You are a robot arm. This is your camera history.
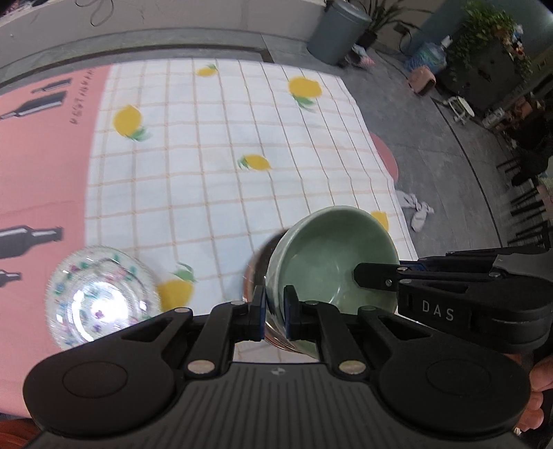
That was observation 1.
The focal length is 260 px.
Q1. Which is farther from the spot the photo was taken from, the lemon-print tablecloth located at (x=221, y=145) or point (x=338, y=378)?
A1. the lemon-print tablecloth located at (x=221, y=145)

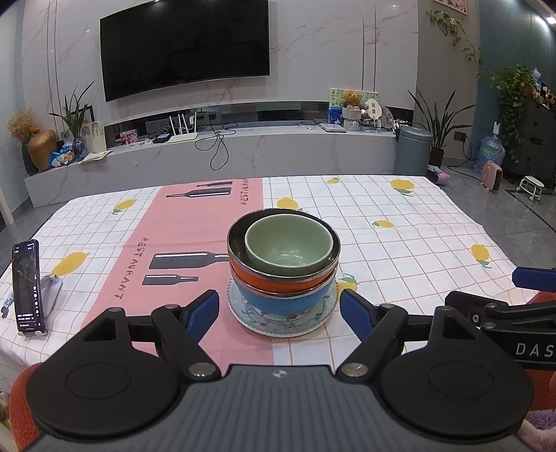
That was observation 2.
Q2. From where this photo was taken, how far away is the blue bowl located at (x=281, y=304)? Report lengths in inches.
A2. 10.5 inches

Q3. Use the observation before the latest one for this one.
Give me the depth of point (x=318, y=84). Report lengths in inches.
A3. 20.3 inches

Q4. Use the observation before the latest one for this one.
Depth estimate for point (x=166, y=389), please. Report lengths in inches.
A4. 1.9 inches

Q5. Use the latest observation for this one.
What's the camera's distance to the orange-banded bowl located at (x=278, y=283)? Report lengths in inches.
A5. 9.9 inches

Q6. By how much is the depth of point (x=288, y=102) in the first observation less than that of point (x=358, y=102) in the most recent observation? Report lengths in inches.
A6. 46.6 inches

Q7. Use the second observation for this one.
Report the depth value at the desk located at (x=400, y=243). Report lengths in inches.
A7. 18.6 inches

